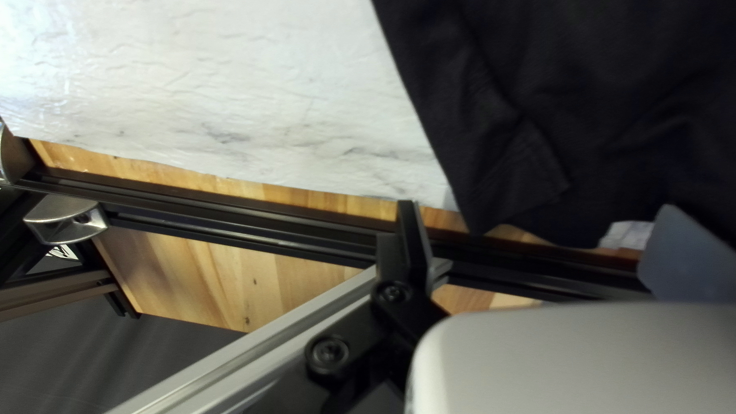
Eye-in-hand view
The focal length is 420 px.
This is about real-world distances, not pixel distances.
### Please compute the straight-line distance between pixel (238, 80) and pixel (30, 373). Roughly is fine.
Looks like 721 millimetres.

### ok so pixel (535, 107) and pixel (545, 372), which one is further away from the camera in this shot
Pixel (535, 107) is further away.

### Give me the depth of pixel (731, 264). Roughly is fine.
It's about 118 millimetres away.

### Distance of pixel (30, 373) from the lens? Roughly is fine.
Close to 630 millimetres.

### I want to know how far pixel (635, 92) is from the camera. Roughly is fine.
Depth: 148 millimetres.

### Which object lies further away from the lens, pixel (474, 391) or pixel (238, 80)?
Pixel (238, 80) is more distant.

